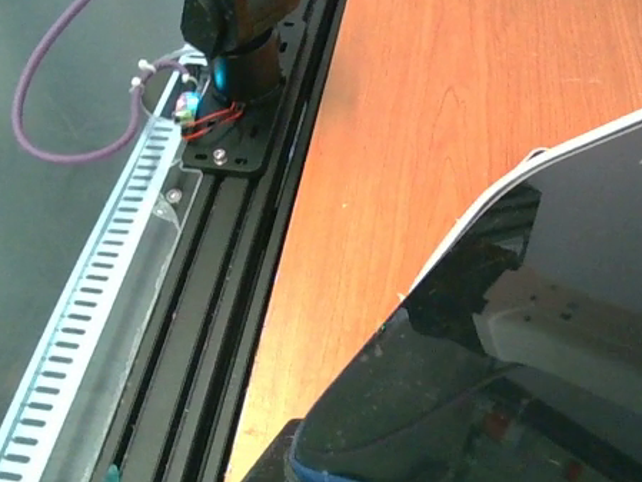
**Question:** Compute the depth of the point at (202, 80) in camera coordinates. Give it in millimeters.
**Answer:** 551 millimeters

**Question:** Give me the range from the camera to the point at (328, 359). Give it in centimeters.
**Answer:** 39.1 centimeters

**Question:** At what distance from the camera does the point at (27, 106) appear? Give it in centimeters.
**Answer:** 54.5 centimeters

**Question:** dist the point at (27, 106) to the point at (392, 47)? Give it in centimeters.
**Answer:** 35.2 centimeters

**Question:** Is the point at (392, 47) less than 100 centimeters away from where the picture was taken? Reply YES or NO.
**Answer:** YES

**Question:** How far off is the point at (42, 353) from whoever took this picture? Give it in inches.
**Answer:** 16.1 inches

